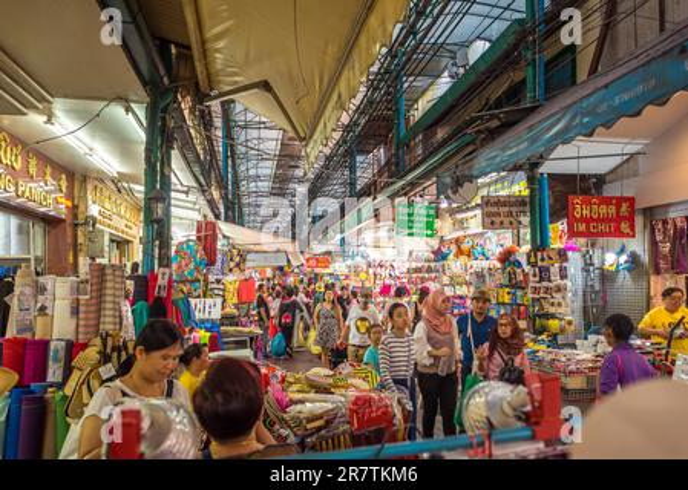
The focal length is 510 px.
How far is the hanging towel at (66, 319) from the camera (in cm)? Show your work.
Opposite edges: (66, 299), (63, 339)
True span ≈ 25.3 cm
Apparent span = √((66 - 63)² + (339 - 299)²) = 40 px
Distance = focal length × true span / apparent span = 510 × 25.3 / 40 = 322.6 cm
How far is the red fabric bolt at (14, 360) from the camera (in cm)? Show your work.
Opposite edges: (25, 338), (20, 378)
True span ≈ 24.5 cm
Apparent span = √((25 - 20)² + (378 - 338)²) = 40 px
Distance = focal length × true span / apparent span = 510 × 24.5 / 40 = 312.4 cm
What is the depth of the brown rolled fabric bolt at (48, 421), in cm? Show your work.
Opposite edges: (52, 392), (48, 459)
True span ≈ 35.7 cm
Apparent span = √((52 - 48)² + (459 - 392)²) = 67 px
Distance = focal length × true span / apparent span = 510 × 35.7 / 67 = 271.7 cm
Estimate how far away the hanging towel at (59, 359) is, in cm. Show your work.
Opposite edges: (61, 339), (56, 383)
True span ≈ 26.3 cm
Apparent span = √((61 - 56)² + (383 - 339)²) = 44 px
Distance = focal length × true span / apparent span = 510 × 26.3 / 44 = 304.8 cm
